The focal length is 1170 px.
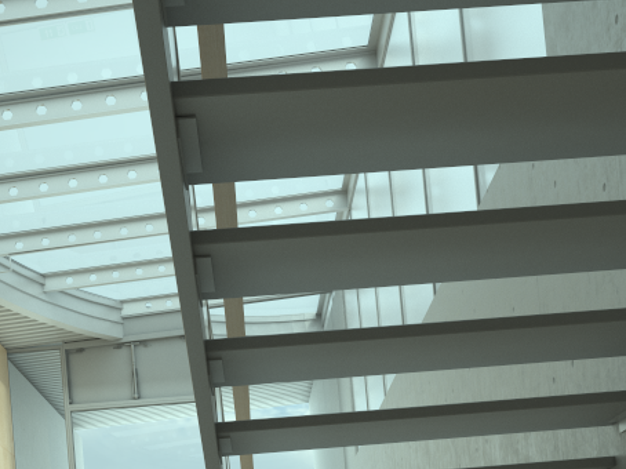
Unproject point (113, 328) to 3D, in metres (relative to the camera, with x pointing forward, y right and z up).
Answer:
(17.04, -2.84, -1.32)

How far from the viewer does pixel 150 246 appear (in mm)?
15210

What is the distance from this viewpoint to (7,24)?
9.20m

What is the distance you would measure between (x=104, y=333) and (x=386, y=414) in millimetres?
13189

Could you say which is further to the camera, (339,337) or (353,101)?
(339,337)

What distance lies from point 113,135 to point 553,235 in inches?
355

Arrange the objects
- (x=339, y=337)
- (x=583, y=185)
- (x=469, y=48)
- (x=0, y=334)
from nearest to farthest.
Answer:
(x=339, y=337) < (x=583, y=185) < (x=469, y=48) < (x=0, y=334)

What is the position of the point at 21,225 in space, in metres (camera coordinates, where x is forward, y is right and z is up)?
(13.79, -3.28, 0.07)

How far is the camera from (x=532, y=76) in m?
2.82

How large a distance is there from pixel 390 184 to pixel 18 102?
3.28 meters

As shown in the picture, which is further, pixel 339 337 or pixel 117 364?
pixel 117 364

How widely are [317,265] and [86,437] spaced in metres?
14.0

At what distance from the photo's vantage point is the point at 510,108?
116 inches

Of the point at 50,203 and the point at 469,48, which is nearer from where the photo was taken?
the point at 469,48

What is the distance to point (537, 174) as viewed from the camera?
5.62m

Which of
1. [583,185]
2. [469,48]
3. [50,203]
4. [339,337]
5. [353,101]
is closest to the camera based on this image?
[353,101]

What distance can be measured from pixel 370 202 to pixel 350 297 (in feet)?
8.90

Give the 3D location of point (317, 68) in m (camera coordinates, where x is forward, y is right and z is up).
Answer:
(11.31, 0.04, 1.39)

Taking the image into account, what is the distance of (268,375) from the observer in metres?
3.92

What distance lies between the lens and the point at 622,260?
11.8ft

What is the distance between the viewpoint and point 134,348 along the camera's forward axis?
1720 centimetres

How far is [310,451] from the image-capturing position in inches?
660

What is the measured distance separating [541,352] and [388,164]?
1.08m
